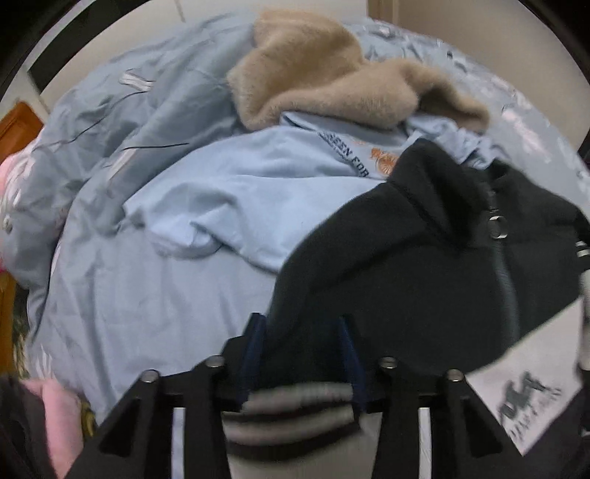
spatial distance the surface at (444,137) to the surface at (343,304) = 21.1 cm
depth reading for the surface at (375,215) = 14.0 cm
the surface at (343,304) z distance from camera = 13.2 cm
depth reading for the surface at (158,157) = 21.1 cm
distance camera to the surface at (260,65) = 19.1 cm
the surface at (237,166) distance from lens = 19.9 cm
